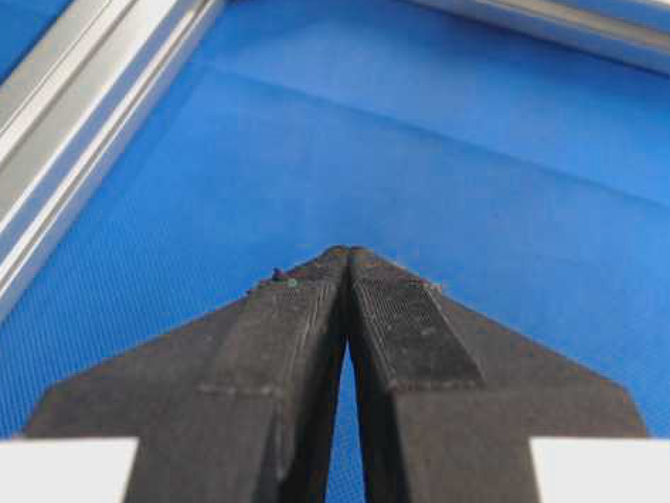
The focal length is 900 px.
Q1. Please report the distance between the lens and the frame rail at (41, 145). In millimeters, please.
A1. 248 mm.

Q2. Looking at this photo, what's the depth of the spot at pixel (223, 374)? In millimeters, please.
A2. 82 mm.

Q3. Which is farther away in this picture, the spot at pixel (564, 262) or the spot at pixel (463, 427)?
A3. The spot at pixel (564, 262).

Q4. Please tell me the depth of the spot at pixel (421, 92) as seen from the camera. In millimeters, please.
A4. 300 mm.

Q5. Looking at this photo, what's the depth of the spot at pixel (313, 191)? In millimeters, please.
A5. 273 mm.

Q6. Compute the depth of the spot at pixel (242, 216) in camera coordinates. In millimeters, please.
A6. 266 mm.

Q7. Give the depth of the spot at pixel (652, 51) relative to the camera. In millimeters, please.
A7. 303 mm.

